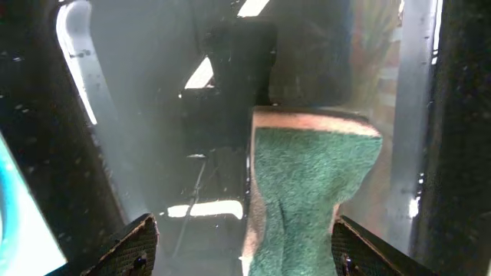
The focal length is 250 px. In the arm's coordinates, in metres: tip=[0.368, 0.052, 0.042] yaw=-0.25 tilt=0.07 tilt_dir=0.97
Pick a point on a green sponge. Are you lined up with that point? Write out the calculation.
Green sponge: at (307, 192)
Where the gripper would land: (241, 171)
Offset right in the picture ≈ 0.029 m
Offset up in the picture ≈ 0.005 m, after correcting for the viewing angle (in raw pixels, the point is below the landing spot)
Picture right, in the arm's axes = (cos(yaw), sin(yaw)) = (cos(-0.25), sin(-0.25)) = (0.969, -0.247)
Picture up, in the arm's axes = (-sin(yaw), cos(yaw)) = (0.247, 0.969)
Move = offset right · picture right + offset up · picture up = 0.029 · (0.969, -0.247) + 0.005 · (0.247, 0.969) = (0.029, -0.002) m
New position = tip + move = (0.368, 0.052) + (0.029, -0.002) = (0.397, 0.050) m
Length of the move = √(0.029² + (-0.002)²) = 0.029 m
Lined up (within 0.02 m)? 0.029 ≥ 0.02, so no
